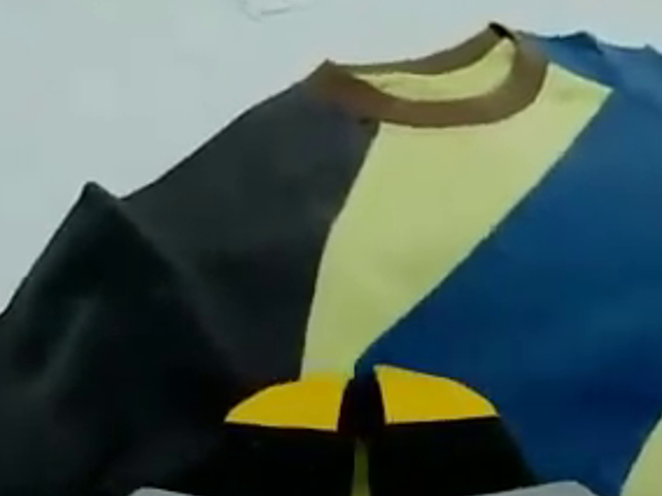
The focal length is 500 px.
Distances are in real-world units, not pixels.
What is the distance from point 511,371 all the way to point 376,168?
9.4 cm

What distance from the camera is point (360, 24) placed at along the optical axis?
0.929ft

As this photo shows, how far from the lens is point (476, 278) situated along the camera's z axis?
160 millimetres

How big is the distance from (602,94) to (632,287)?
13.6 centimetres

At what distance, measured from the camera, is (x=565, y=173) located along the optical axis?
0.637ft

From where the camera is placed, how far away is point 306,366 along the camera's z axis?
0.133 meters

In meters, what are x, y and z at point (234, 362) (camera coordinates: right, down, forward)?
(-0.026, 0.031, 0.130)

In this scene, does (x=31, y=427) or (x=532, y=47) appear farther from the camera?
(x=532, y=47)

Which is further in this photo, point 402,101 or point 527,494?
point 402,101

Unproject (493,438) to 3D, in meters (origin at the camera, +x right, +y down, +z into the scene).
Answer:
(0.030, 0.038, 0.087)

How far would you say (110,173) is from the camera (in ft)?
0.603

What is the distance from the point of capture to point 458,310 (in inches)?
6.02

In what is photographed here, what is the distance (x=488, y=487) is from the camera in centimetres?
7.2

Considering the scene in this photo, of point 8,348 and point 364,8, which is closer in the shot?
point 8,348

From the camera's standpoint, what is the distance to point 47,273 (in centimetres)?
14.7

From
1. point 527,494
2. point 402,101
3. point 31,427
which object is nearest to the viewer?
point 527,494

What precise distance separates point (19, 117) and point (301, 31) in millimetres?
168

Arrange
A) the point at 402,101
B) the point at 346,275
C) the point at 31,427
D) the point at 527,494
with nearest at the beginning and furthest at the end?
the point at 527,494
the point at 31,427
the point at 346,275
the point at 402,101

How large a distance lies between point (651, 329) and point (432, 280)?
8.2cm

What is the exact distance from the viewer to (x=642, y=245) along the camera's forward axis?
171mm

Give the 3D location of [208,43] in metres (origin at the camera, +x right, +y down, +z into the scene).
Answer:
(-0.070, -0.113, 0.255)

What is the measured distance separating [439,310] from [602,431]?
0.065 meters

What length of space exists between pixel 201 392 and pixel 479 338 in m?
0.082
